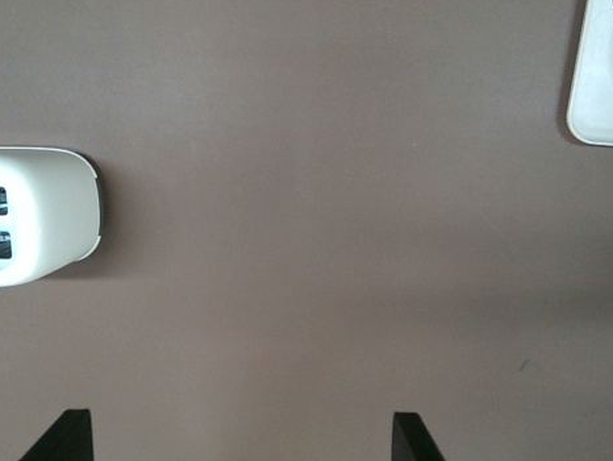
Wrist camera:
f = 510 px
Say the depth of the surface at <50, 408>.
[A] 13 inches [B] 6 inches [C] 26 inches
[C] 26 inches

What's the depth to the surface at <517, 84>?
[A] 48 inches [B] 24 inches [C] 97 inches [D] 12 inches
[B] 24 inches

Camera distance of the surface at <222, 300>?
[A] 25 inches [B] 46 inches
[A] 25 inches

How far does the camera sit from the surface at <261, 339>?
[A] 12 inches [B] 25 inches [C] 37 inches [D] 17 inches
[B] 25 inches

Taking 10 inches as the threshold, is the surface at <321, 448> beyond it from the camera?
[A] Yes [B] No
[A] Yes

